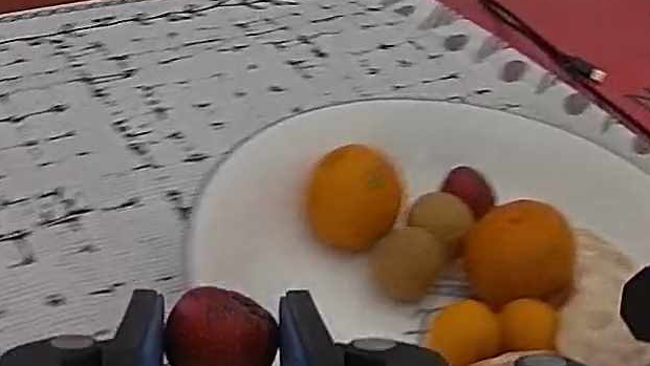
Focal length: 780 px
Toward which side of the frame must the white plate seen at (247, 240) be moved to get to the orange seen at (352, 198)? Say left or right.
Right
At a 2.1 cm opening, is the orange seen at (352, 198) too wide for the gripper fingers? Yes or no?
Yes
